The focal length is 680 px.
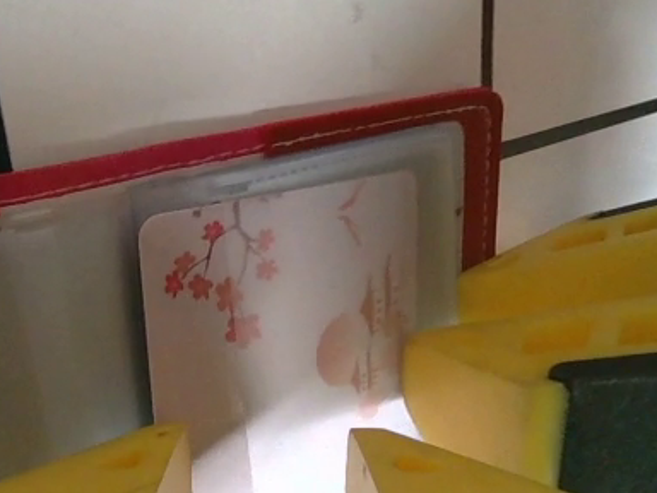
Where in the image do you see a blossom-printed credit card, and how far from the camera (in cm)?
[279, 295], 10.7 cm

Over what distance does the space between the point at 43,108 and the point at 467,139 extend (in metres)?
0.08

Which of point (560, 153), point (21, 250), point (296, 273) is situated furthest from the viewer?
point (560, 153)

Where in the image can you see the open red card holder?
[228,149]

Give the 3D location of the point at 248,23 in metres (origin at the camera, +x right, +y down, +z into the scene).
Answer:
(-0.012, -0.035, 0.103)

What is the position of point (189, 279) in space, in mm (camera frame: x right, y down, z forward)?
(-20, 5, 97)

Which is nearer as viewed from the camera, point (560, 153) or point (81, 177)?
point (81, 177)

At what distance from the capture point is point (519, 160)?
15.7 cm

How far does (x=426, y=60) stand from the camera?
13.0 cm

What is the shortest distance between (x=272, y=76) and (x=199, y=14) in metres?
0.02

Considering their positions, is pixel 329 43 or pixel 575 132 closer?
pixel 329 43

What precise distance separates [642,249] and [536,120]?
0.145ft

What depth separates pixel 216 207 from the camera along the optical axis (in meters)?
0.10

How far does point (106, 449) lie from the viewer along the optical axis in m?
0.08

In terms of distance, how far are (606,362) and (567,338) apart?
0.02 meters

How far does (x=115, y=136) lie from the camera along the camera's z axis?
9.3 cm

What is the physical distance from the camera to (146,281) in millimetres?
93

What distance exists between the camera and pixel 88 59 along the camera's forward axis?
8.8cm

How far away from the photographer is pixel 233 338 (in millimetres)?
104
